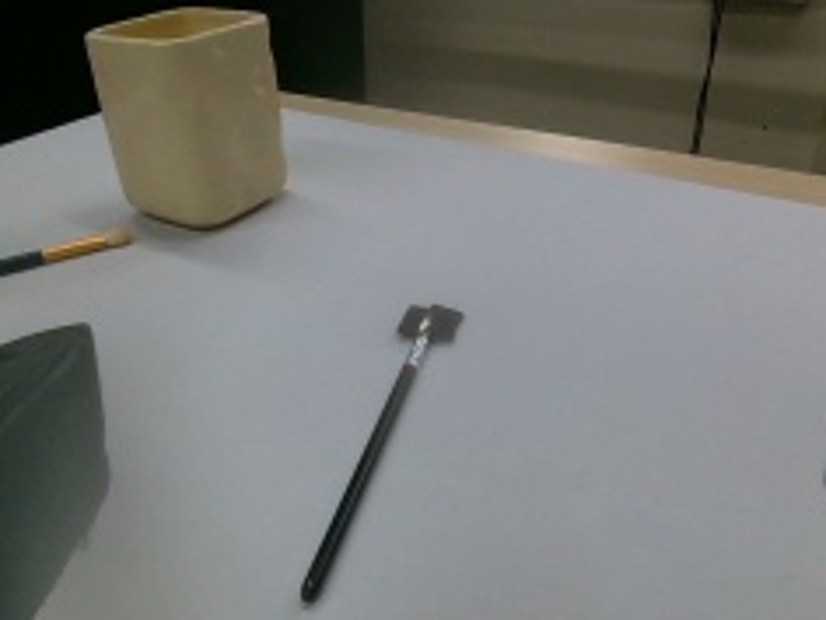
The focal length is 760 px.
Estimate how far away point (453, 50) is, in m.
1.691
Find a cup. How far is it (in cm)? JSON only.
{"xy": [180, 61], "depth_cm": 39.4}
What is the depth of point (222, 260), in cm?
41.2
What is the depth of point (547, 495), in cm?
25.0
